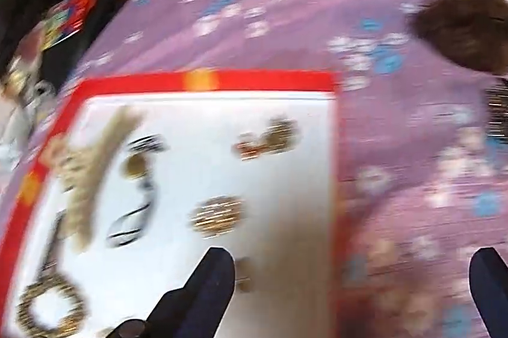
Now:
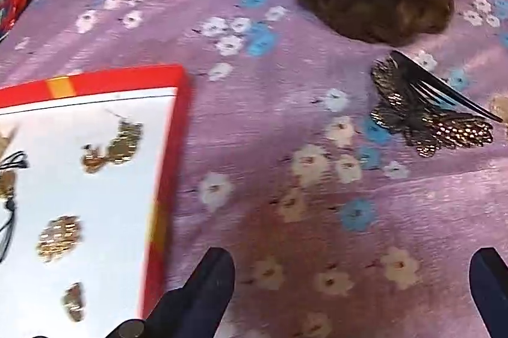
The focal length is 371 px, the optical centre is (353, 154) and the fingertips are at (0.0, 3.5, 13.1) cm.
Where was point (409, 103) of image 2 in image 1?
out of view
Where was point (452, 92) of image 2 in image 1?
out of view
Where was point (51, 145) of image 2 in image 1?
[192, 133]
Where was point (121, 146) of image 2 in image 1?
[278, 138]
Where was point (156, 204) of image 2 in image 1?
[333, 188]
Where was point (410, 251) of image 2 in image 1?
out of view
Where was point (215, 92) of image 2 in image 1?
[356, 100]
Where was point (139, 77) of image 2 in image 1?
[289, 79]
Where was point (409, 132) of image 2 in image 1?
out of view
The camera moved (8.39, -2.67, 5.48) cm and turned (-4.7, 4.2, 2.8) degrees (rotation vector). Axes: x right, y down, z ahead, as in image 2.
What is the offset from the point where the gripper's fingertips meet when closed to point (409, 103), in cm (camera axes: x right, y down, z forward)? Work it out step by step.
Same point in image 1: out of view, so can't triangulate
Depth by eye ≈ 24.7 cm
Right of the camera = (x - centre x) · depth / focal length = (409 - 353) · 24.7 / 371 = 3.7 cm
Down from the camera = (y - centre y) · depth / focal length = (103 - 154) · 24.7 / 371 = -3.4 cm
Offset = (right, down, depth) - fingertips = (3.7, -3.4, 24.7) - (0.0, 3.5, 13.1) = (3.7, -6.9, 11.6) cm
Would the fingertips close on that exact spot? no
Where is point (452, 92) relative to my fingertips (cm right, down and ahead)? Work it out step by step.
Same point in image 1: out of view, so can't triangulate
Depth by eye ≈ 24.9 cm
Right of the camera ≈ 6.9 cm
Down from the camera ≈ -4.3 cm
Offset = (right, down, depth) - fingertips = (6.9, -4.3, 24.9) - (0.0, 3.5, 13.1) = (6.9, -7.8, 11.8) cm
Would the fingertips close on that exact spot? no
